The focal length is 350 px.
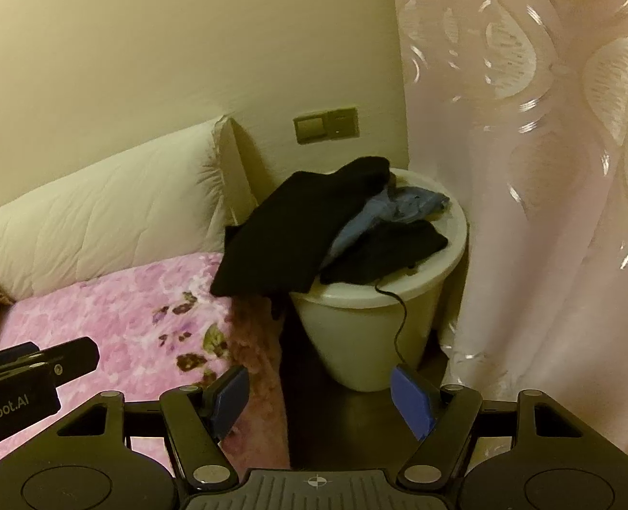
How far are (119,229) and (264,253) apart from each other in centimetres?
40.0

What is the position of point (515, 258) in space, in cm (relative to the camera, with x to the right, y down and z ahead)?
(28.2, 0.0, 43.5)

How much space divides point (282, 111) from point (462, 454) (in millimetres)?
929

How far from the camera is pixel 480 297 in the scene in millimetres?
546

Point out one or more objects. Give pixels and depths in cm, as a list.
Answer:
- pink rose-print blanket [116, 318]: 71.3 cm
- large black garment [284, 236]: 69.7 cm
- cream round tub [366, 332]: 73.8 cm
- pale patterned curtain [582, 193]: 29.7 cm

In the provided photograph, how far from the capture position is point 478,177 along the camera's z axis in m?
0.614

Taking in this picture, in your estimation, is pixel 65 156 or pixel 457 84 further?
pixel 65 156

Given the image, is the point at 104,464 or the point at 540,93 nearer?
the point at 104,464

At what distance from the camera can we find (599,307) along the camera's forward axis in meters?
0.297

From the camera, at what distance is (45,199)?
0.765 m

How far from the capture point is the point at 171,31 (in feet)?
2.244

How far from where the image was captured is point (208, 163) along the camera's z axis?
77.5cm

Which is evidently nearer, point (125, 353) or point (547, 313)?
point (547, 313)

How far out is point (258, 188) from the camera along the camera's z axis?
1021 mm

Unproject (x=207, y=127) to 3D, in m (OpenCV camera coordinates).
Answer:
(-0.256, -0.310, 0.782)

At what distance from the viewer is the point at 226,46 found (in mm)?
738

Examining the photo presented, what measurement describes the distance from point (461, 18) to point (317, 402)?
1070 mm

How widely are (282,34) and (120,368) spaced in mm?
843
